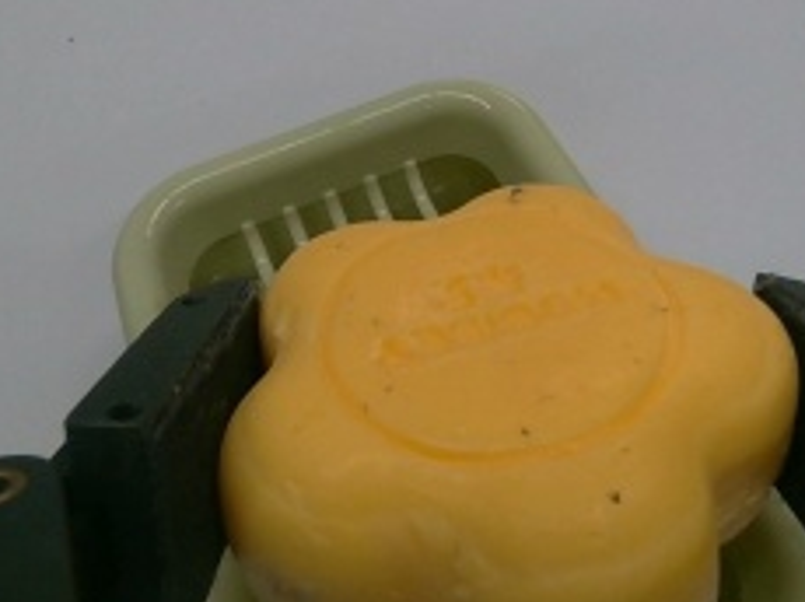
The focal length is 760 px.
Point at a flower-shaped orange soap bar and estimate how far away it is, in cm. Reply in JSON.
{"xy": [505, 425], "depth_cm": 7.0}
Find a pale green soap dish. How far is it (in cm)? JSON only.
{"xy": [383, 155], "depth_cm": 15.7}
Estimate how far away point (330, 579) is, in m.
0.07
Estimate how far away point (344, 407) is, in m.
0.07
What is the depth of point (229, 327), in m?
0.09
